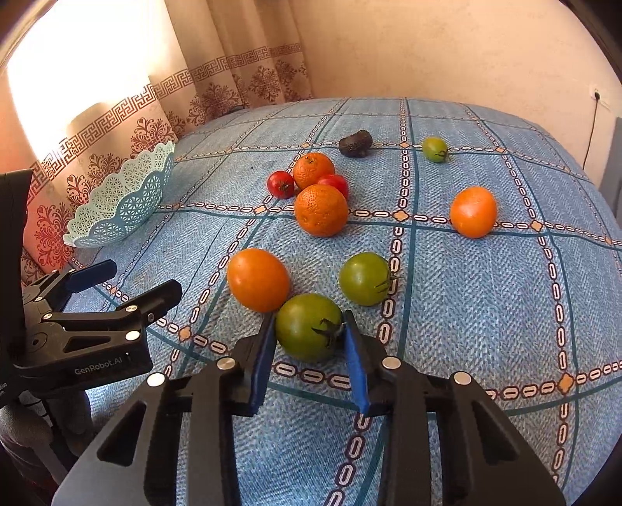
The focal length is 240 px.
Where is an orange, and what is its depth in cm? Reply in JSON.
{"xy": [257, 278], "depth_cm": 12.9}
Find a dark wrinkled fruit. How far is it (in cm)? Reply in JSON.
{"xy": [353, 146], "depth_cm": 23.0}
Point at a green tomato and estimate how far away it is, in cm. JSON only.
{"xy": [307, 325], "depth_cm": 10.5}
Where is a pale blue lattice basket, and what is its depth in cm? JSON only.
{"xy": [126, 199], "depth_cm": 18.9}
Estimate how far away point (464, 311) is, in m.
0.12
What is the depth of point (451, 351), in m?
0.10
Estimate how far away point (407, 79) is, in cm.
75.7
